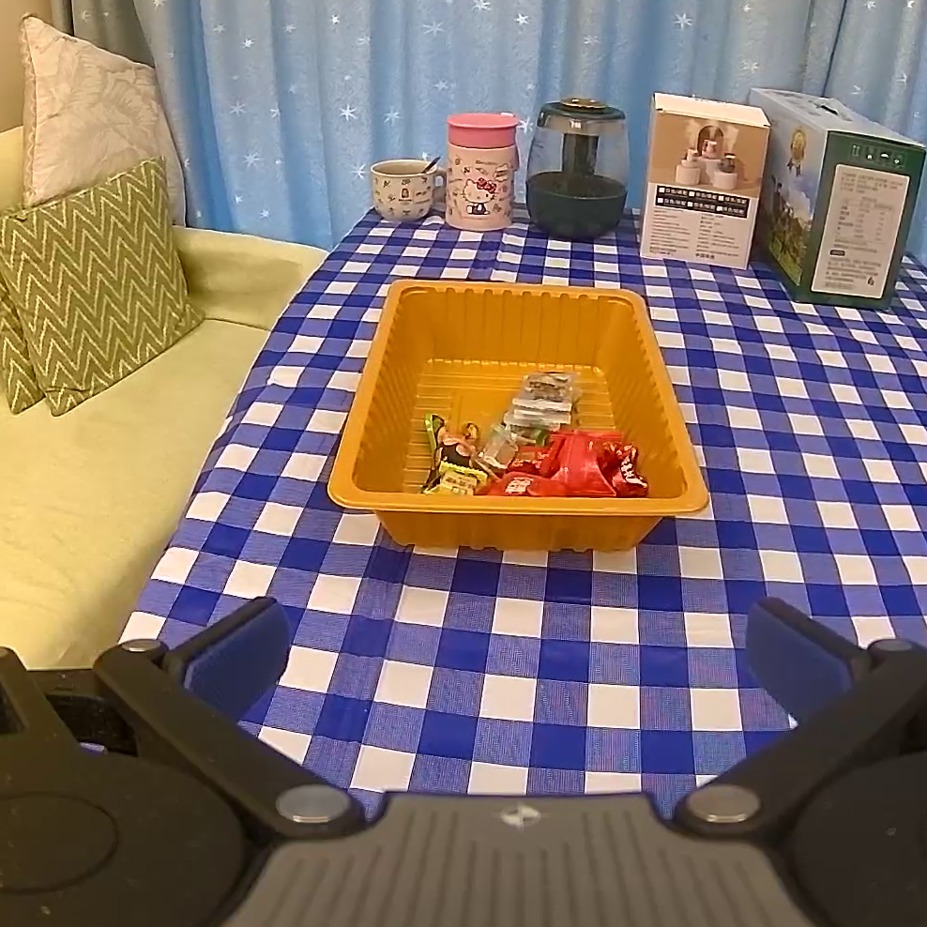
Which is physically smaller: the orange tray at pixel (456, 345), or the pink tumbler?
the pink tumbler
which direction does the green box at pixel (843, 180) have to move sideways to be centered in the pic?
left
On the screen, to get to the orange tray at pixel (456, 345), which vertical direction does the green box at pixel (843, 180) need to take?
down
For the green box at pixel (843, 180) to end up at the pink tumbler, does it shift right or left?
left
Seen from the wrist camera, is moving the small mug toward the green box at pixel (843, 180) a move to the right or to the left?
right
